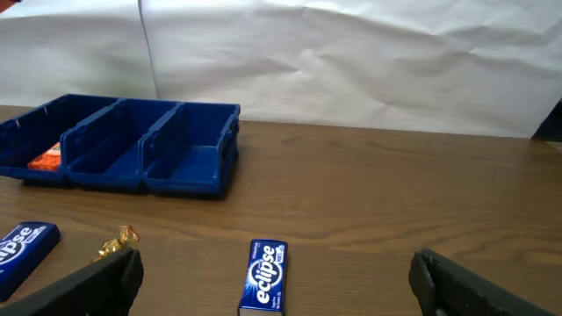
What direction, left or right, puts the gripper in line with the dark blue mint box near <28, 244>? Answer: I'd say left.
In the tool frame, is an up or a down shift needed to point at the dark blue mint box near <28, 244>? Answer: It's down in the gripper's frame.
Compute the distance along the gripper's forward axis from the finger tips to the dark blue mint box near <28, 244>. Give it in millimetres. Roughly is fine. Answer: About 129 millimeters.
